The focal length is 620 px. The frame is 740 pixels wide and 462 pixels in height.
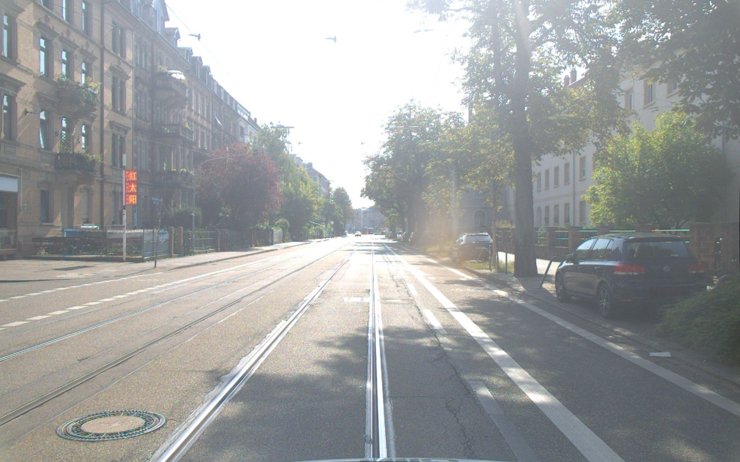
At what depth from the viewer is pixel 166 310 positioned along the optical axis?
12.9 meters

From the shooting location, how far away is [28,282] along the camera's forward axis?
71.3ft

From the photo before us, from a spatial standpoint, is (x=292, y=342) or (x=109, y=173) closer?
(x=292, y=342)

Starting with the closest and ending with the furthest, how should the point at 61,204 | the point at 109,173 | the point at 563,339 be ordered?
1. the point at 563,339
2. the point at 61,204
3. the point at 109,173

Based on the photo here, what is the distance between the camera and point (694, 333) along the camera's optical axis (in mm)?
8353

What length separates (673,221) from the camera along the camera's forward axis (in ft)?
83.4

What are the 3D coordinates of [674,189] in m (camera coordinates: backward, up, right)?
(-25.37, 1.48, 12.16)

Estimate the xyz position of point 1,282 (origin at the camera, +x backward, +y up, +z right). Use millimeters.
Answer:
(-21355, -1821, -12850)

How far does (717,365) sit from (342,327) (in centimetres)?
557

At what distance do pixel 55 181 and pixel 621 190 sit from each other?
1127 inches

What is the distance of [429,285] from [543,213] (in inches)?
1462

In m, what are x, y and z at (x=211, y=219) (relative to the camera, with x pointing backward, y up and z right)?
(-62.39, 0.78, -16.51)

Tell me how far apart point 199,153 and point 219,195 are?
7.82 meters

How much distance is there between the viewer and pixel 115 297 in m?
15.9

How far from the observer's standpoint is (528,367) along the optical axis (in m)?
7.64

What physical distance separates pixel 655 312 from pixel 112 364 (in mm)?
8705

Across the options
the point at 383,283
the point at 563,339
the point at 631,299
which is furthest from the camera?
the point at 383,283

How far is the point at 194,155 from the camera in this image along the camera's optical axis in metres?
59.2

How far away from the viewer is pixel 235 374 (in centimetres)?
721

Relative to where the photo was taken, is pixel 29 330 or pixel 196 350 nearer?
pixel 196 350

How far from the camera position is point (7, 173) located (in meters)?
29.1

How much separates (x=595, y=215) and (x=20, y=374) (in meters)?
25.5

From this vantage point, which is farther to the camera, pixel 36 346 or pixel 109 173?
pixel 109 173
